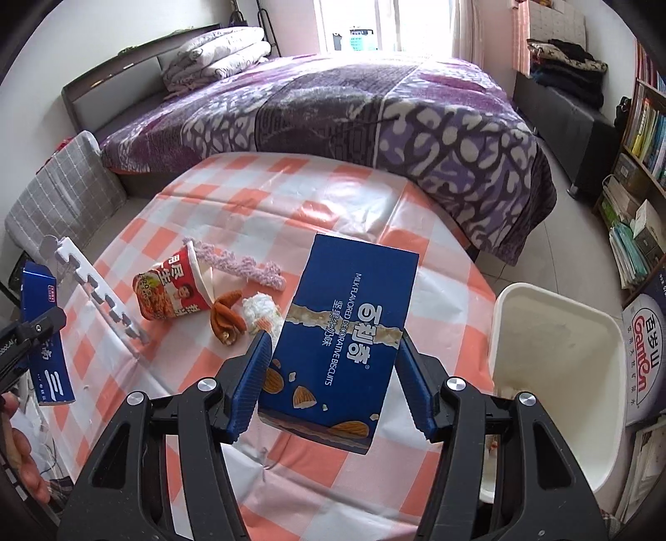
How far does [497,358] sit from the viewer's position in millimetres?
333

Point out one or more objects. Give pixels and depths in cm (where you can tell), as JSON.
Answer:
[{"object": "purple fuzzy strip", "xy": [246, 264], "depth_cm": 26.7}, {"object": "orange-brown scrap", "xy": [227, 318], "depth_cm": 22.4}, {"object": "blue biscuit box", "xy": [346, 333], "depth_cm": 11.0}, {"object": "white fluffy scrap", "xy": [260, 310], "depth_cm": 21.4}, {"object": "white bin", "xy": [558, 358]}, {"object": "white notched foam strip", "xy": [100, 291]}]

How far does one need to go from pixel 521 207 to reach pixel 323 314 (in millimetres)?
404

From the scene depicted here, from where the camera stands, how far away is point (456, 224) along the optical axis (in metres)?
0.42

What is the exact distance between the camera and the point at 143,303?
0.712 feet

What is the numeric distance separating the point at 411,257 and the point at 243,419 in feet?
0.33

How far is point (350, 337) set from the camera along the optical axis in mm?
110

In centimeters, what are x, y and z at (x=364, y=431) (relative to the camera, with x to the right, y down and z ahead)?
(1.3, 6.5, 9.0)

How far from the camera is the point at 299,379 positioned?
0.10 metres

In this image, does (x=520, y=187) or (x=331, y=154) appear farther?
(x=331, y=154)

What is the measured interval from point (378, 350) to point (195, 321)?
0.22 m

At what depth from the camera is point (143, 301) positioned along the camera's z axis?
0.22 metres

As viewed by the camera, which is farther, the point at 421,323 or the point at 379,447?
the point at 421,323

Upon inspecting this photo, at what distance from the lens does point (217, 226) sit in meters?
0.33

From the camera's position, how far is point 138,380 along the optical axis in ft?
0.67

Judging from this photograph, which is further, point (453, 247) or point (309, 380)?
point (453, 247)

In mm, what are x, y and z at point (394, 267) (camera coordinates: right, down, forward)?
(29, -2, 120)

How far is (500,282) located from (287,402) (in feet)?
1.98
